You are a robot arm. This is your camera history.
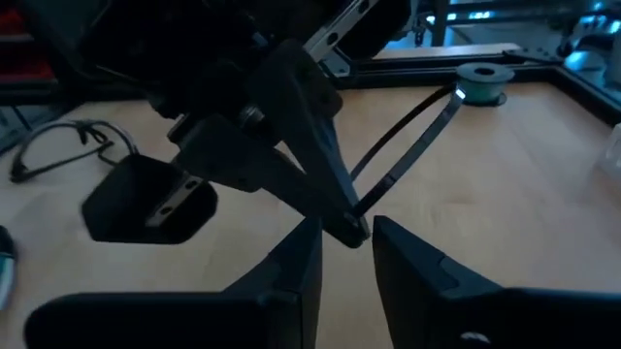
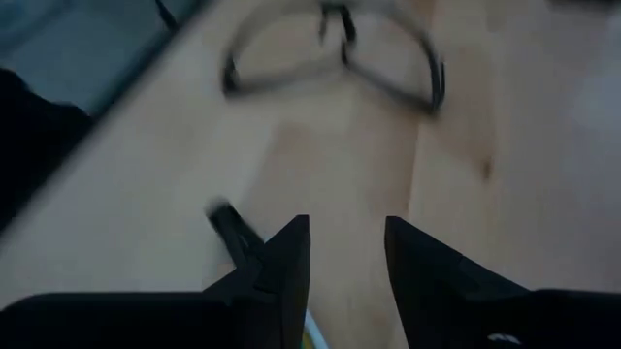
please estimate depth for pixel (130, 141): 20.2 cm
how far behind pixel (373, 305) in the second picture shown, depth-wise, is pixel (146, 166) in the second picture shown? 5.3 cm
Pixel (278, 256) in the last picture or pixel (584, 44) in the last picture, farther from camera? pixel (584, 44) in the last picture
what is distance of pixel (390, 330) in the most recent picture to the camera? 12.8 cm
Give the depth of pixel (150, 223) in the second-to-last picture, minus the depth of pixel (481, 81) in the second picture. -5.9 cm
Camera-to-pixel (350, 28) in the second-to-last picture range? 14.8 cm
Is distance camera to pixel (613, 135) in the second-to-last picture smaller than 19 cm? no
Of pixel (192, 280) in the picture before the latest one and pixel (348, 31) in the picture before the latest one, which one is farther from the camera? pixel (192, 280) in the picture before the latest one
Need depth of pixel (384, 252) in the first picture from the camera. 8.8 cm
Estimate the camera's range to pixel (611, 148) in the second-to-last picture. 28.2 cm
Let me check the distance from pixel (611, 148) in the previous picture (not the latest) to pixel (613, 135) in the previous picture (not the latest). 1.1 cm
